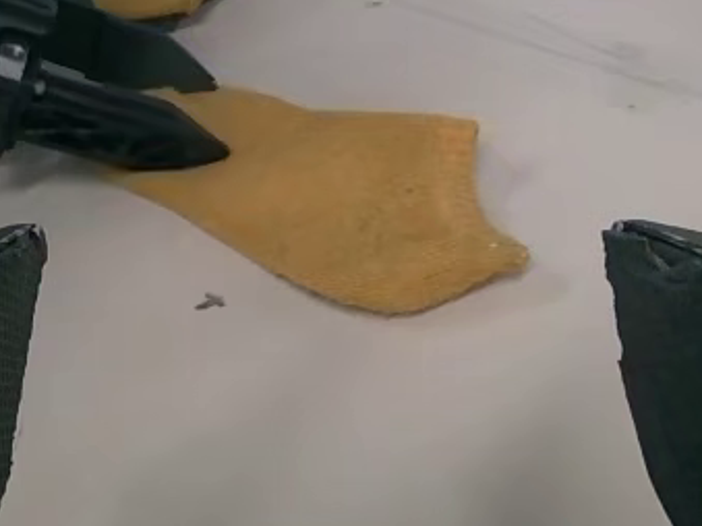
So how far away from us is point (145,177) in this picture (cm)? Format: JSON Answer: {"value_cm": 27.9}
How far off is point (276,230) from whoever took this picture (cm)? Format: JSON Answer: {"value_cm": 25.8}
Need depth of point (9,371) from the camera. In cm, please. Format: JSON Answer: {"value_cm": 8.7}
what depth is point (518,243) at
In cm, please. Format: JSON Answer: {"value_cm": 25.4}
